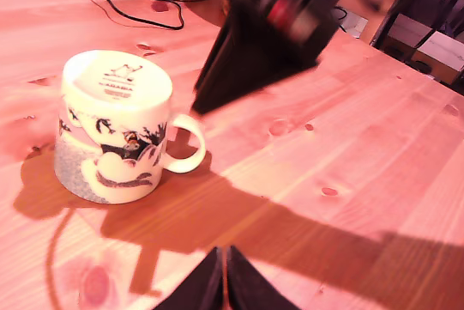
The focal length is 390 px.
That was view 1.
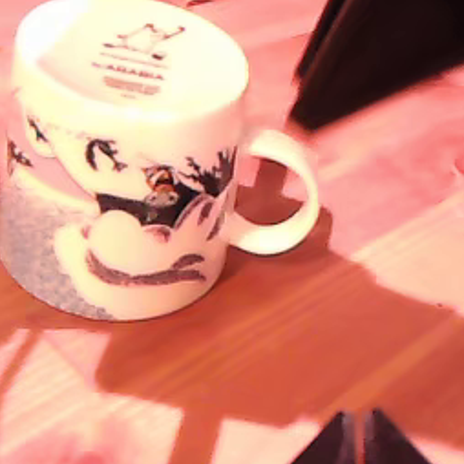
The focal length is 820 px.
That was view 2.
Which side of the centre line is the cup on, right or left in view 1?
left
